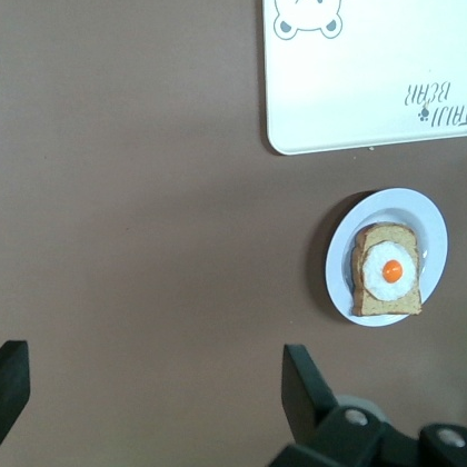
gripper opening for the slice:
0.10 metres
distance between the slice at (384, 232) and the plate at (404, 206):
0.05 metres
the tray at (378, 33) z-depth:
0.61 metres
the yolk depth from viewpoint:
0.64 metres
